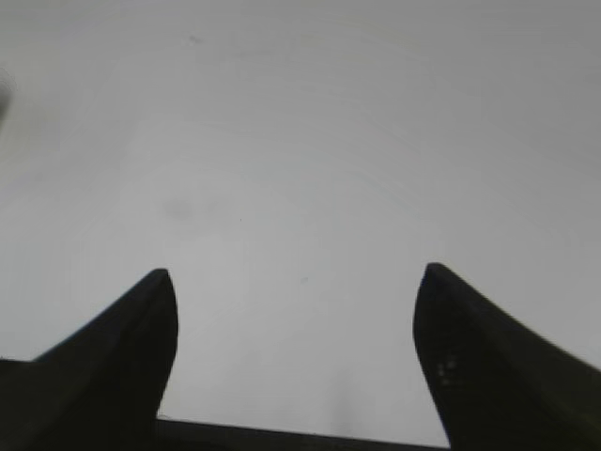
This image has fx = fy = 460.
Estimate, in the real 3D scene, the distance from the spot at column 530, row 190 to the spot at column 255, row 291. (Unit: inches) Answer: The distance is about 8 inches.
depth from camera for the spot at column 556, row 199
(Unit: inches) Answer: Close to 12 inches.
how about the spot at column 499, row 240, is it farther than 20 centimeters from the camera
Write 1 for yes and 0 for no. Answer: 1
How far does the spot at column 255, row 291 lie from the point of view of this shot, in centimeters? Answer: Roughly 29 centimeters from the viewpoint.
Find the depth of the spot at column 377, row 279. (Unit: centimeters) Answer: The spot at column 377, row 279 sits about 30 centimeters away.
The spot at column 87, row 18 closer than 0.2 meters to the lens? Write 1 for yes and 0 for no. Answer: 0
